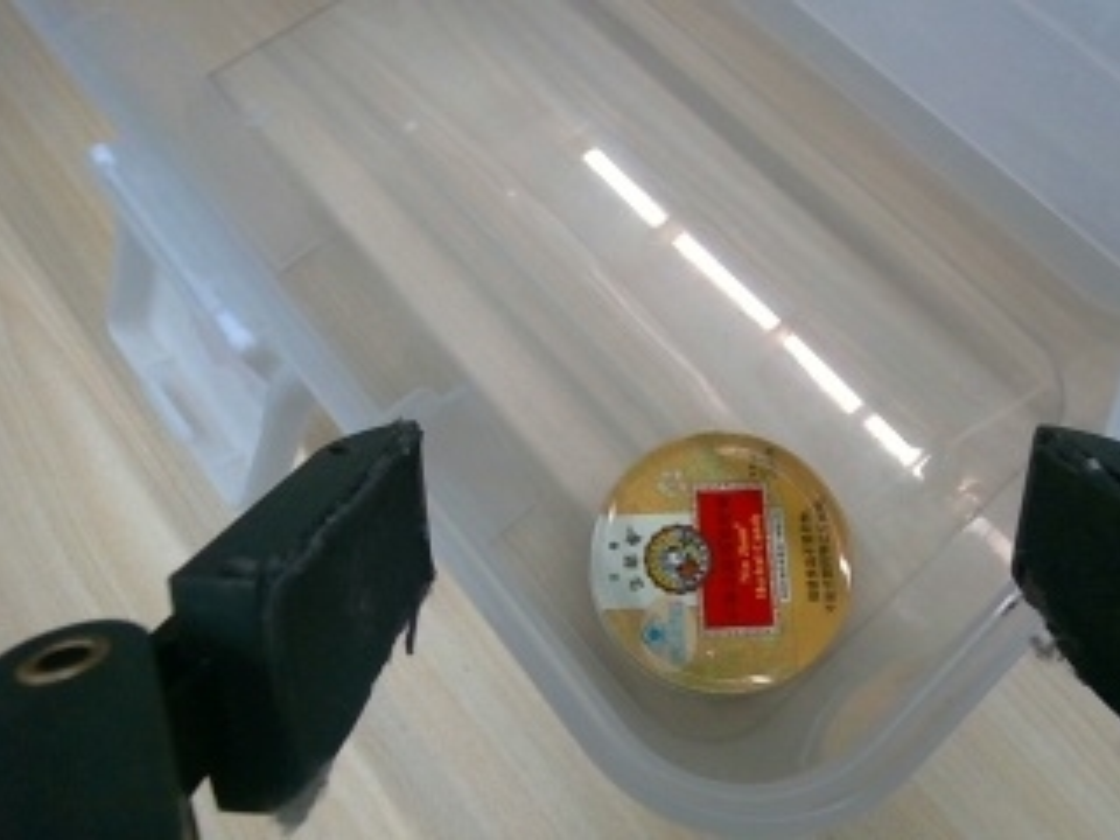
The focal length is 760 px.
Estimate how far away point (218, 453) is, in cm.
23.5
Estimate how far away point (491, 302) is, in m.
0.254
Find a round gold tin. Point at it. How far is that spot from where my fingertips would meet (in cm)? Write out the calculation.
Where the fingertips would meet: at (716, 463), depth ≈ 11.2 cm
Round gold tin: at (722, 561), depth ≈ 19.7 cm
Ahead = object depth - fingertip depth = 19.7 - 11.2 = 8.5 cm
Right of the fingertips ≈ 0.8 cm
Down from the fingertips ≈ 3.0 cm
Distance = √(ahead² + right² + down²) = √(8.5² + 0.8² + 3.0²) = 9.0 cm
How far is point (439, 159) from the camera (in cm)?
27.4
